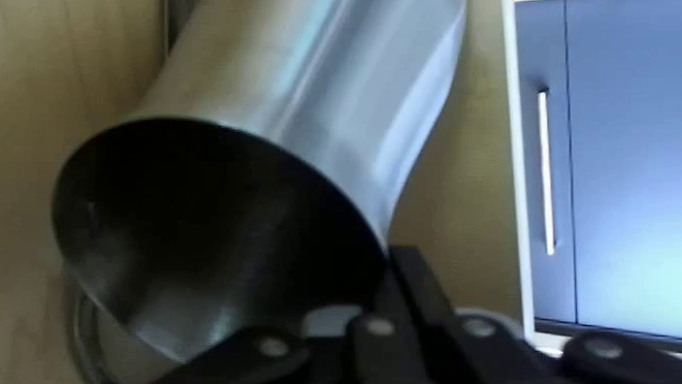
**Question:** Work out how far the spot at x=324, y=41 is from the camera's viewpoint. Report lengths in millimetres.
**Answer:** I'd estimate 158mm.

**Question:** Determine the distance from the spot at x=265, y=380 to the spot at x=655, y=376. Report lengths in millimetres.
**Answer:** Roughly 57mm.

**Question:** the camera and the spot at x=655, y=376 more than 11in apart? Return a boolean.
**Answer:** false

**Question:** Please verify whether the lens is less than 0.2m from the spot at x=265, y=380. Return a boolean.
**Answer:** true

